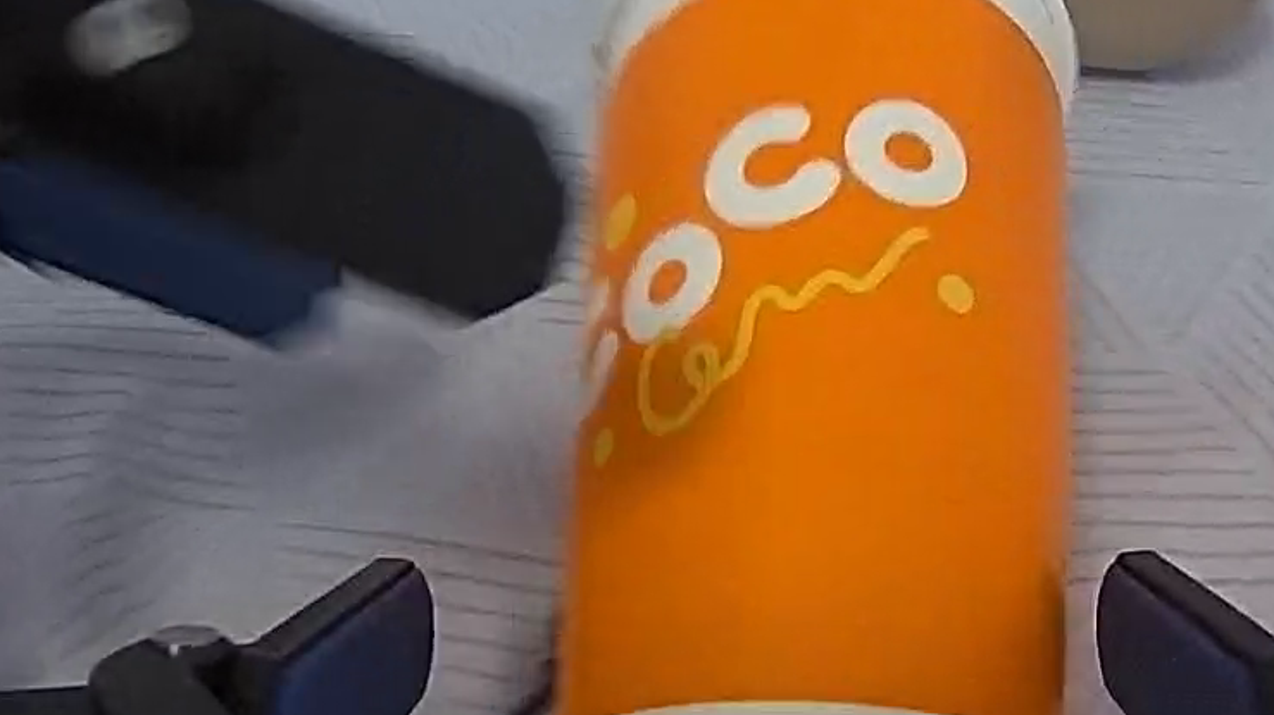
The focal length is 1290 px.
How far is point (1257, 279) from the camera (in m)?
0.247
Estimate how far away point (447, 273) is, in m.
0.101
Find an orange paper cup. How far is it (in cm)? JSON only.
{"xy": [824, 395], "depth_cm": 11.6}
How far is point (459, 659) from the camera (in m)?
0.190
